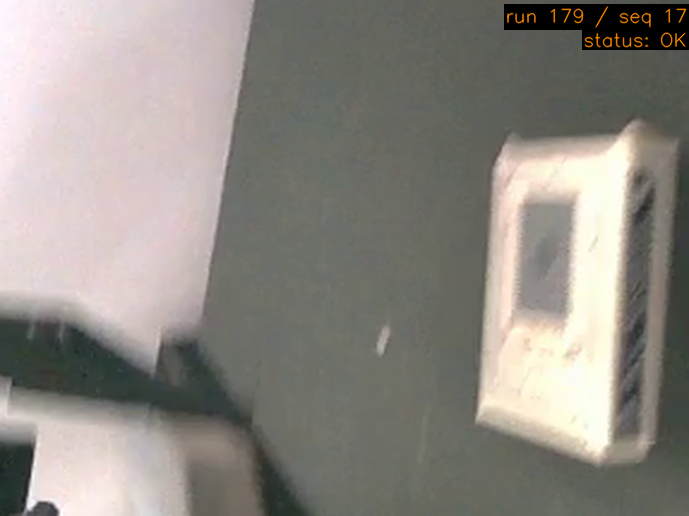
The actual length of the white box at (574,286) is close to 9 cm.
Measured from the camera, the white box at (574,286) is 28 cm away.
